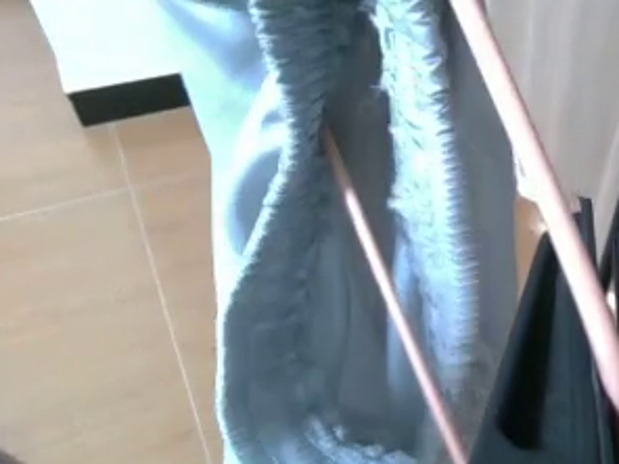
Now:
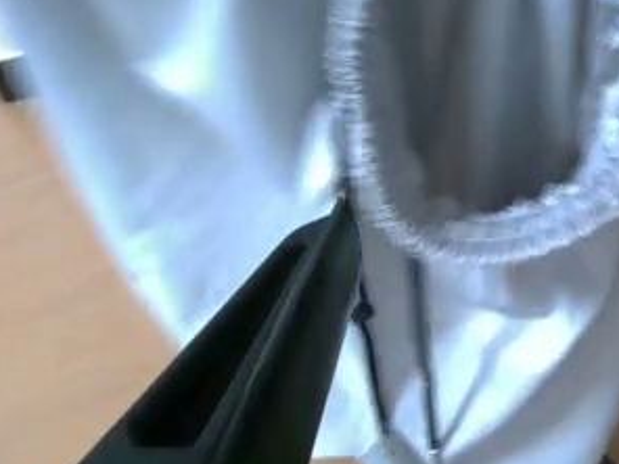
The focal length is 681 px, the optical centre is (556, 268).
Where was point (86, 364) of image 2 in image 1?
[114, 365]
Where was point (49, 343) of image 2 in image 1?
[85, 342]
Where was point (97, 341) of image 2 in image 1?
[127, 345]
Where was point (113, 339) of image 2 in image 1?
[142, 345]
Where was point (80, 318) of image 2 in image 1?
[116, 323]
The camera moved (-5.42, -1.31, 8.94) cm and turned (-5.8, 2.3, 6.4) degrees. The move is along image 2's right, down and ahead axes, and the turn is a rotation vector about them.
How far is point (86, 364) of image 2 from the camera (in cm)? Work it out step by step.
Same point in image 1: (114, 365)
Lens distortion: small
Corrected for the turn = (114, 365) rotated by (5.8, -2.3, -6.4) degrees = (90, 348)
Shift in y = 348 - 364 = -16 px
Pixels from centre = 348 - 268 = 80 px
Depth = (focal length · move down - pixels from centre · move ahead) / shift = (681 · (-1.31) - 80 · 8.94) / (-16) = (-892.11 - 715.2) / (-16) = -1607.31 / (-16) = 100.5 cm
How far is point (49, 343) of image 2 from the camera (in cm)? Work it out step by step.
Same point in image 1: (85, 342)
Lens distortion: too large to triangulate
Depth ≈ 103.6 cm
